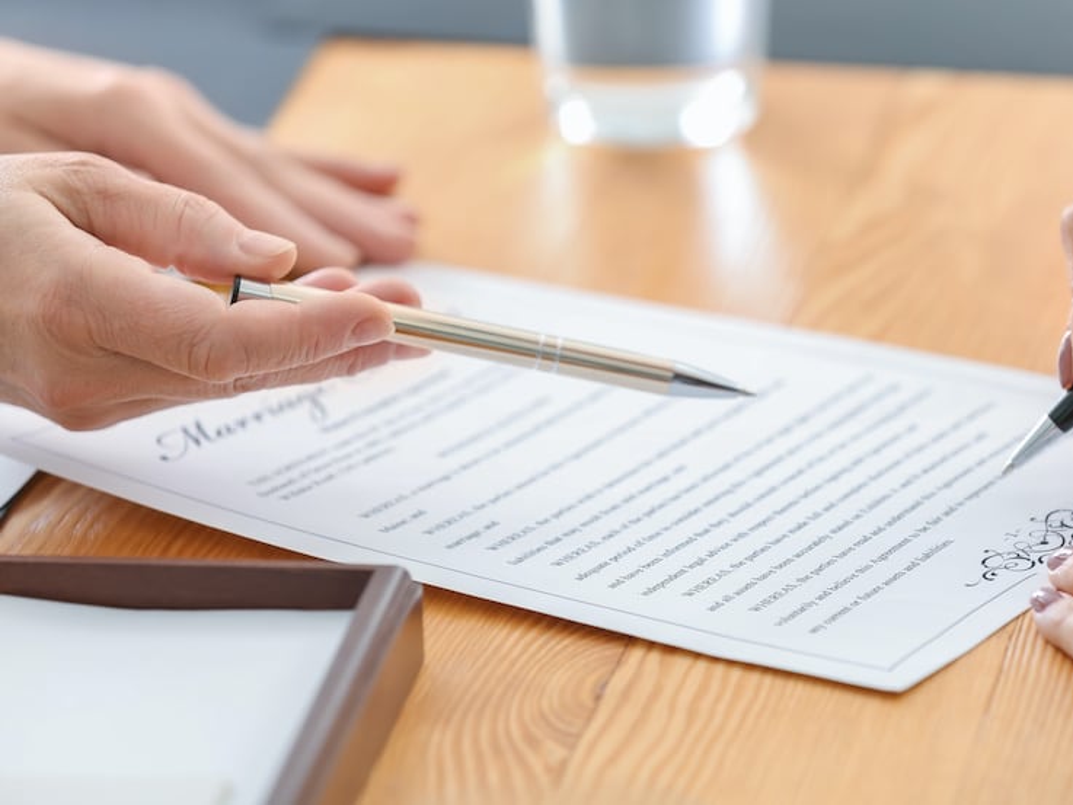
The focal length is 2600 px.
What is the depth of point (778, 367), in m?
0.694
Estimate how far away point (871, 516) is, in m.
0.626
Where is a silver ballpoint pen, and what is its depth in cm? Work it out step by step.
Position in the image: (520, 347)
Endpoints: (214, 286), (751, 395)
Size in the image = √((751 - 214)² + (395 - 286)²) = 548 px
True size ≈ 13.2 cm
Depth = focal length × true size / size in the image = 2600 × 13.2 / 548 = 62.6 cm
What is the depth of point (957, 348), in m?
0.706
